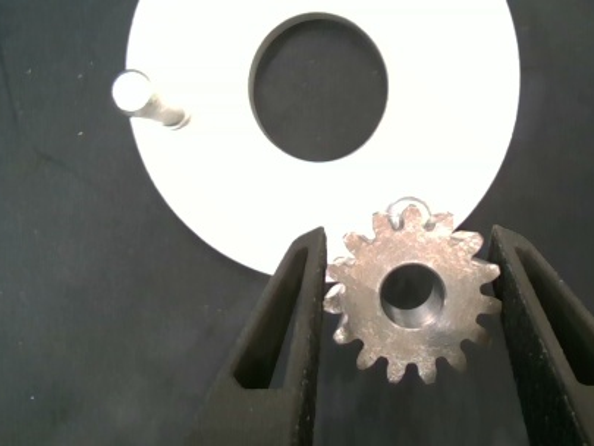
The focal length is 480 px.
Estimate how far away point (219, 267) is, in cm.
18.7
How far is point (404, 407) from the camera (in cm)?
19.3
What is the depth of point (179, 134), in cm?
17.3
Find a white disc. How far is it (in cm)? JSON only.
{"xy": [250, 195], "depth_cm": 17.6}
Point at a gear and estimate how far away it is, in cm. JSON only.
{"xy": [417, 261], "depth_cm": 10.8}
